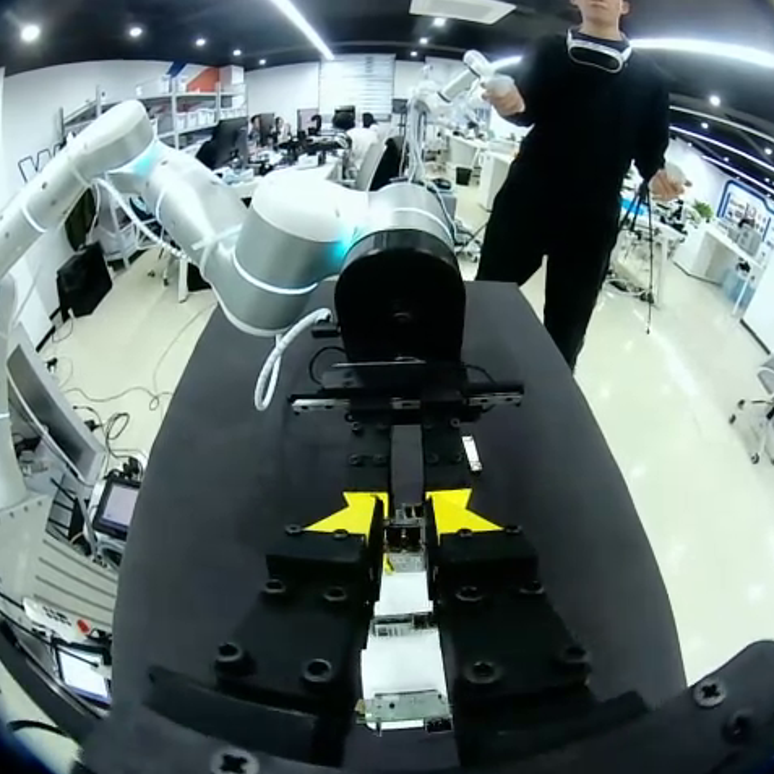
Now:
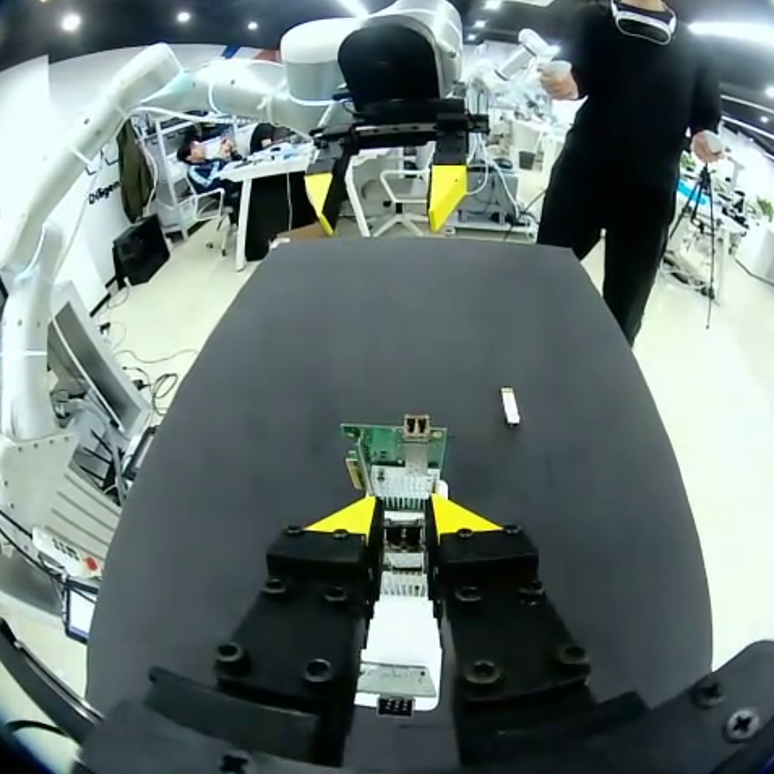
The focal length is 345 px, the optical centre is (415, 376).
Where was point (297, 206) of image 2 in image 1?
hidden
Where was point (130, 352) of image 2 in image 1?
[79, 390]
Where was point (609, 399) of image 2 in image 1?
[559, 431]
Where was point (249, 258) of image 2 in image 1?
[191, 288]
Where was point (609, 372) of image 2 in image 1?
[558, 405]
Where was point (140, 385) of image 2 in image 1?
[92, 426]
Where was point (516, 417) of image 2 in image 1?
[478, 463]
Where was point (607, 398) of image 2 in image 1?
[558, 430]
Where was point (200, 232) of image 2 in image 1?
[141, 260]
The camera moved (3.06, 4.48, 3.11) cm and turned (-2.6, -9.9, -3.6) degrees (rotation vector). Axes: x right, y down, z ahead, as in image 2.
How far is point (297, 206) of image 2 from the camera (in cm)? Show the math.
Same point in image 1: hidden, so can't triangulate
Estimated depth: about 209.6 cm
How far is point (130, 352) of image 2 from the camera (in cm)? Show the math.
Same point in image 1: (79, 390)
Lens distortion: too large to triangulate
Estimated depth: about 166.1 cm
